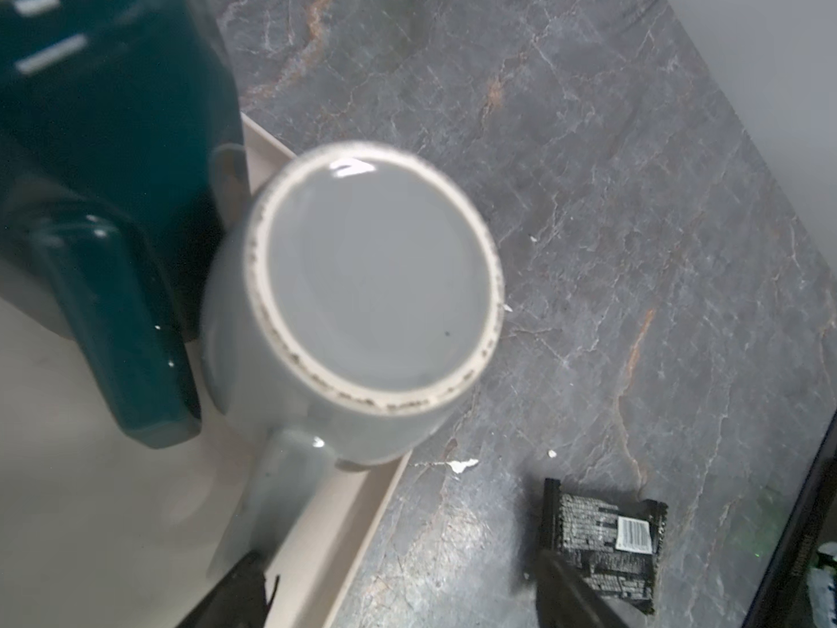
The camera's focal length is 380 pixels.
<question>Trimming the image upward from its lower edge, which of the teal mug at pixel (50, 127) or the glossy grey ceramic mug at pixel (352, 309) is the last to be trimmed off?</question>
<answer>the teal mug</answer>
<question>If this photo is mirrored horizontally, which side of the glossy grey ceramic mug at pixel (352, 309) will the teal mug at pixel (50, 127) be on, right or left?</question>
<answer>right</answer>
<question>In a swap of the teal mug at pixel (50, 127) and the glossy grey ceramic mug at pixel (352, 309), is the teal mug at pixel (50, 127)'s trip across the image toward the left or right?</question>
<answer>right</answer>
